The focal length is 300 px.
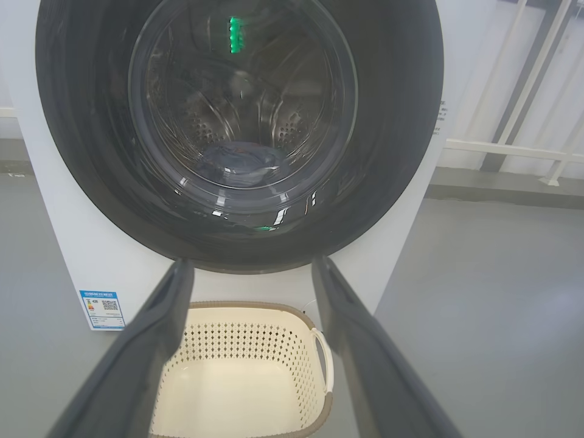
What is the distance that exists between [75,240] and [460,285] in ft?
3.05

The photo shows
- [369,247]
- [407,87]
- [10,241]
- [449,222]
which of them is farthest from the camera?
[449,222]

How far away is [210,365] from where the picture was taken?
540 millimetres

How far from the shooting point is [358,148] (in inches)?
15.51

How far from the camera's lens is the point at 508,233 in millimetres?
1148

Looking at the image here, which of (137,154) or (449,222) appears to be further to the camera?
(449,222)

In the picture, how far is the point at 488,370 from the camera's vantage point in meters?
0.63

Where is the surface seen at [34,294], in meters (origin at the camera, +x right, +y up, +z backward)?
(-0.579, -0.172, -0.599)

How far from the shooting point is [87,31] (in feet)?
0.91

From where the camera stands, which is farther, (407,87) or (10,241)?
(10,241)

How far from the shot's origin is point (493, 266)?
3.174ft

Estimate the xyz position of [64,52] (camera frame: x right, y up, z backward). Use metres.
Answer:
(-0.238, 0.175, -0.274)

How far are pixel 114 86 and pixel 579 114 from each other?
1.74m

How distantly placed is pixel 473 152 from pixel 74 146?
157.7 cm

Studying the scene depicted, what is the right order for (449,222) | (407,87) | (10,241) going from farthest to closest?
1. (449,222)
2. (10,241)
3. (407,87)

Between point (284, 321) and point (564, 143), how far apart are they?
1555mm

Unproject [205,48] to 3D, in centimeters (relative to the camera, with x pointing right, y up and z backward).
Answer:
(-10.5, 21.0, -34.7)

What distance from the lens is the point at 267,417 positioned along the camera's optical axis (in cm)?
48.7

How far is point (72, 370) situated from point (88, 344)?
0.05 metres

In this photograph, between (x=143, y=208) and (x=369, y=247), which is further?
(x=369, y=247)

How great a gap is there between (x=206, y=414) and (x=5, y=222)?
2.598 ft

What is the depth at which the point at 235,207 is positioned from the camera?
0.44m

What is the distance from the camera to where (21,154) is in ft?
3.04
